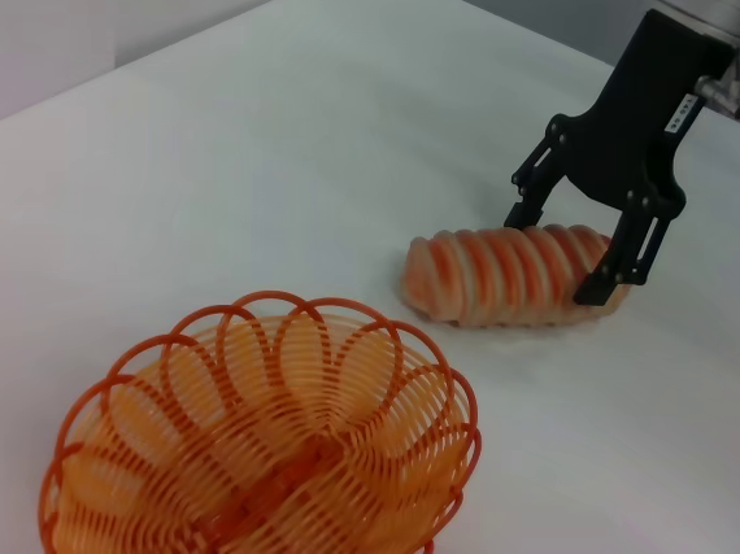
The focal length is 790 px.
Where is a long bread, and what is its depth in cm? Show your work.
Location: (499, 275)
Edges: (400, 285), (586, 273)
Span in the image = √((586 - 400)² + (285 - 273)²) = 186 px
True span ≈ 9.9 cm
Distance = focal length · true span / span in the image = 790 · 9.9 / 186 = 42.0 cm
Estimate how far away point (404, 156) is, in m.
0.540
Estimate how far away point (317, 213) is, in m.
0.468
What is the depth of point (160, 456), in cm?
30.4
